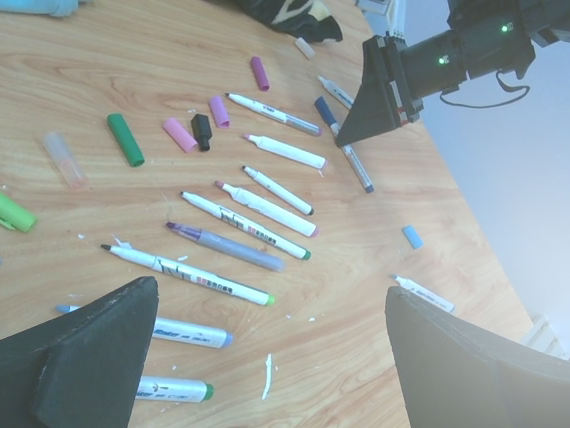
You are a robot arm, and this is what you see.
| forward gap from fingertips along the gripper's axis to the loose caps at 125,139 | 0.162 m |
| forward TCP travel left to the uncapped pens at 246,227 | 0.140 m |
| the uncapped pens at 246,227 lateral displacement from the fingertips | Left by 0.024 m |
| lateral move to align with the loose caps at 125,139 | Left by 0.113 m |
